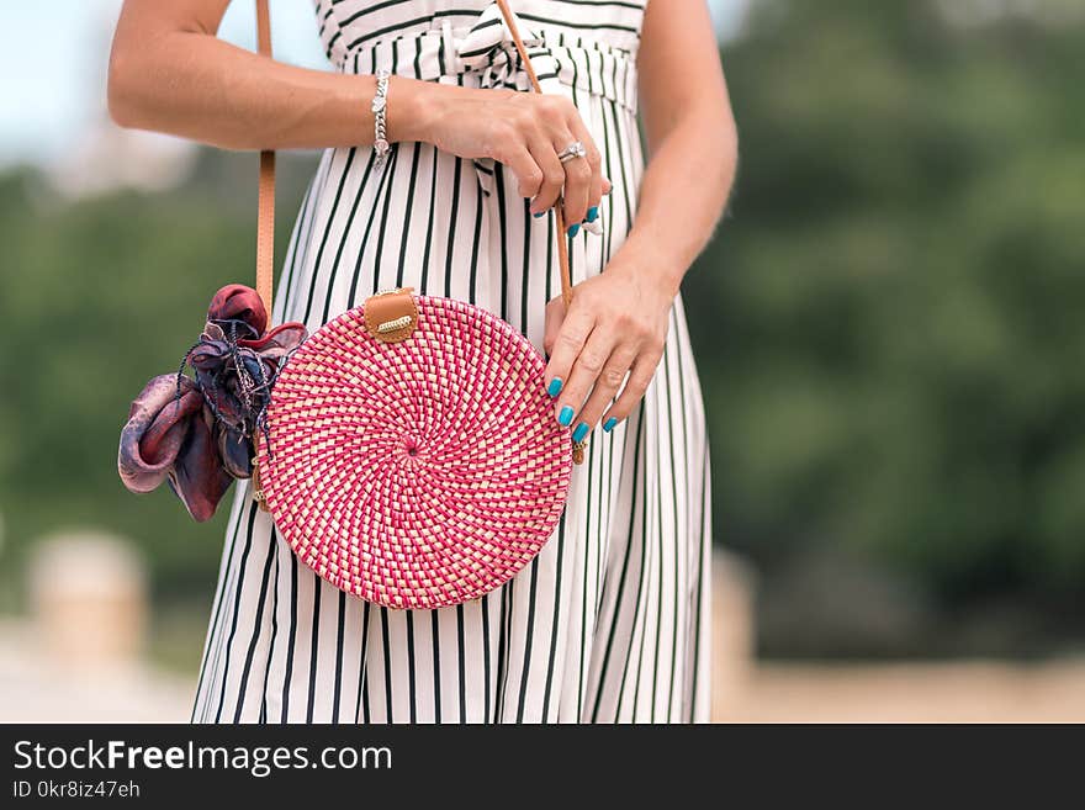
[request] What's the distance from my viewpoint to the silver bracelet at (380, 117)?
[reply] around 1.28 meters
[request] Estimate the physical length of the silver bracelet at (380, 117) from the picture.
[reply] around 0.06 meters
[request] Before the grasp: does the round rattan bag at (413, 451) fit within a 0.3 meters grip aperture?
[reply] yes
[request] need distance the round rattan bag at (413, 451) to the silver bracelet at (380, 117)
[reply] around 0.22 meters
